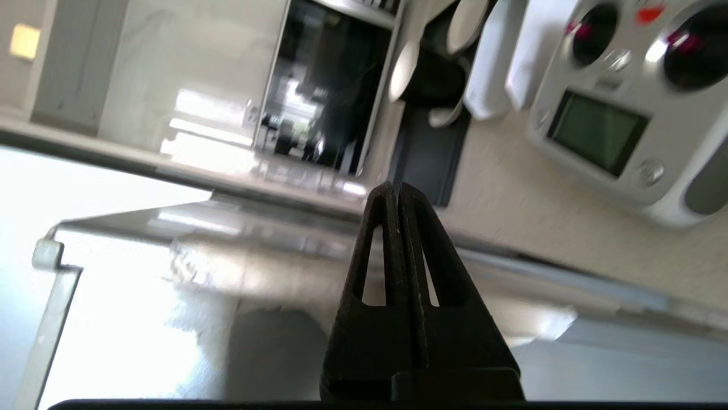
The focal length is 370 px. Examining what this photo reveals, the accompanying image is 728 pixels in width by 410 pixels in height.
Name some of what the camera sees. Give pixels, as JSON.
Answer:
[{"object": "white appliance", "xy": [602, 125]}]

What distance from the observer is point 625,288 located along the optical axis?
27.5 centimetres

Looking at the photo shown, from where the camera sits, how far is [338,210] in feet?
2.54

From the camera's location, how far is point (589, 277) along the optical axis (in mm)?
307

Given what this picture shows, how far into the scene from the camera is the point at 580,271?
0.32 metres
